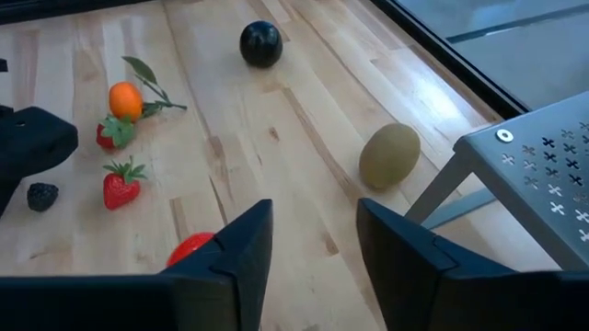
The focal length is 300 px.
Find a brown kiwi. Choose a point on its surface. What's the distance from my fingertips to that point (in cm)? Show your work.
Where the fingertips would meet: pixel (322, 214), depth ≈ 10.9 cm
Brown kiwi: pixel (389, 155), depth ≈ 28.2 cm
Forward = object depth - fingertip depth = 28.2 - 10.9 = 17.3 cm
Right of the fingertips ≈ 8.0 cm
Down from the fingertips ≈ -2.6 cm
Total distance = sqrt(forward^2 + right^2 + down^2) = sqrt(17.3^2 + 8.0^2 + (-2.6)^2) = 19.2 cm
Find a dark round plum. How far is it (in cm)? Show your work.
Position in the image: (260, 40)
Edges: (260, 20), (260, 67)
Span in the image = 67 - 20 = 47 px
True span ≈ 5.9 cm
Depth = focal length * true span / span in the image = 300 * 5.9 / 47 = 37.7 cm
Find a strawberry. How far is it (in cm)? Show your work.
Position in the image: (121, 188)
Edges: (118, 163), (128, 202)
Span in the image = sqrt((128 - 118)^2 + (202 - 163)^2) = 40 px
True span ≈ 3.8 cm
Depth = focal length * true span / span in the image = 300 * 3.8 / 40 = 28.5 cm
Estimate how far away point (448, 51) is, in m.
0.433
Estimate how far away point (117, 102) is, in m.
0.322
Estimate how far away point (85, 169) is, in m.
0.313
